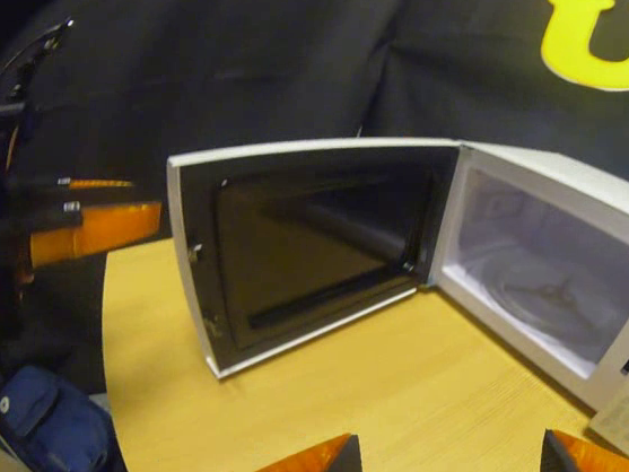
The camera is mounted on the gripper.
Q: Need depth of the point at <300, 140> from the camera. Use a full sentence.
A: The distance from the camera to the point at <300, 140> is 121.0 centimeters.
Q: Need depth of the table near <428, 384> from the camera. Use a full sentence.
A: The distance from the camera to the table near <428, 384> is 34.1 centimeters.
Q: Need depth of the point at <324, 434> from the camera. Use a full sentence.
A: The distance from the camera to the point at <324, 434> is 29.1 centimeters.
